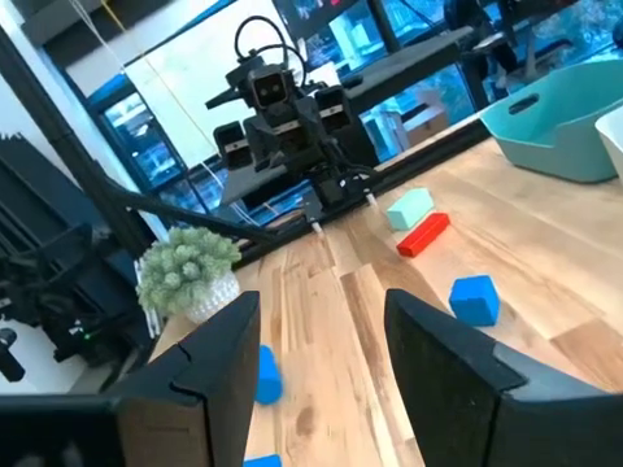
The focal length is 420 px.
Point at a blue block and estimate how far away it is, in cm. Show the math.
Pixel: (475, 297)
Edge pixels: (449, 300), (499, 300)
Apparent span = 499 - 449 = 50 px
Actual span ~ 3.9 cm
Depth = focal length * actual span / apparent span = 420 * 3.9 / 50 = 32.8 cm
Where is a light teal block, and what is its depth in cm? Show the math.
Pixel: (412, 208)
Edge pixels: (391, 226), (428, 192)
Apparent span = sqrt((428 - 391)**2 + (226 - 192)**2) = 50 px
Actual span ~ 6.9 cm
Depth = focal length * actual span / apparent span = 420 * 6.9 / 50 = 58.0 cm
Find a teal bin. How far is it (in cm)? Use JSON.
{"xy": [541, 121], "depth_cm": 58.7}
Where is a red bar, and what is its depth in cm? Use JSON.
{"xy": [426, 232], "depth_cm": 51.2}
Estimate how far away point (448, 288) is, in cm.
41.5
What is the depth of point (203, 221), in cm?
75.5
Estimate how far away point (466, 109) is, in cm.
317.1
